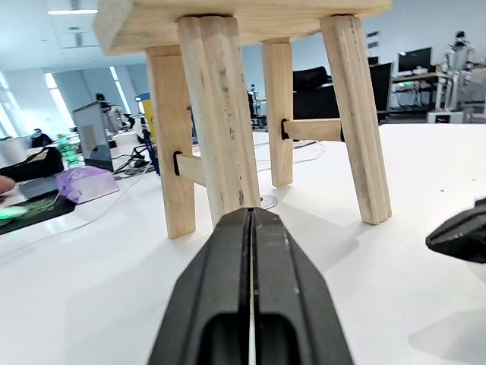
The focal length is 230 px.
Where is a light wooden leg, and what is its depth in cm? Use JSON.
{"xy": [342, 30], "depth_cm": 21.2}
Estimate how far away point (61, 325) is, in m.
0.208
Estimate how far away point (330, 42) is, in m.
0.220
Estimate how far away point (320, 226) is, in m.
0.286
